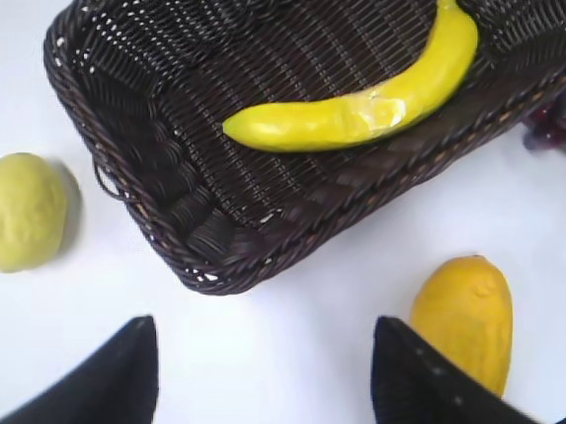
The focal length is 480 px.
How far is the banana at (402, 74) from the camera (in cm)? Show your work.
True span ≈ 15.7 cm
Opposite edges: (267, 151), (477, 33)
Span in the image = √((477 - 267)² + (151 - 33)²) = 241 px
Distance from the camera = focal length × true span / span in the image = 480 × 15.7 / 241 = 31.3 cm
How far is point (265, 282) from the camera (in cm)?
36.8
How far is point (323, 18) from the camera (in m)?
0.361
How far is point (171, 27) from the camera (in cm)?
34.3
